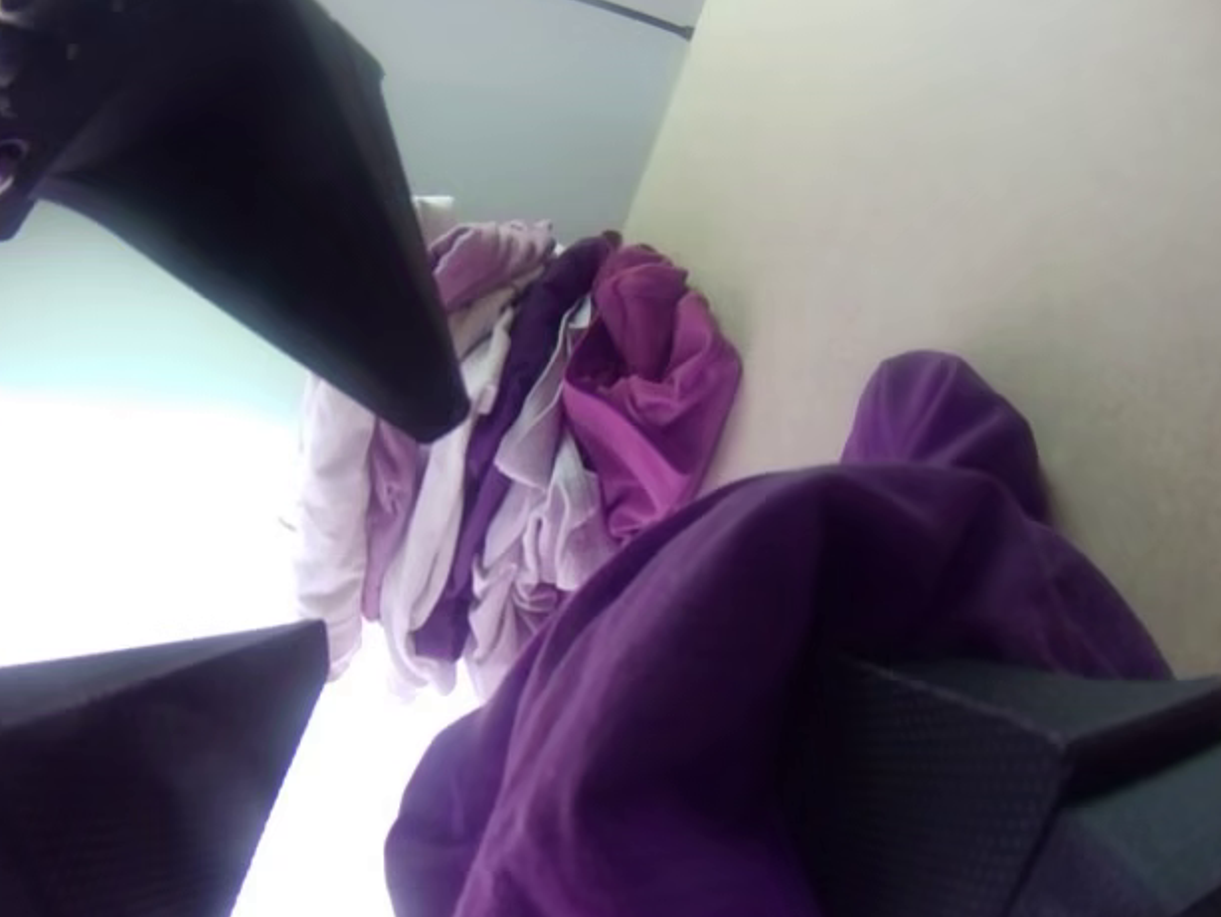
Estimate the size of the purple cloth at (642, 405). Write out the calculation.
Actual size ≈ 12.4 cm
Opposite edges: (606, 514), (686, 274)
Apparent size = √((686 − 606)² + (514 − 274)²) = 253 px
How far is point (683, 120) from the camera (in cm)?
35.5
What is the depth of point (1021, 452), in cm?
12.2
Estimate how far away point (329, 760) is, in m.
0.56
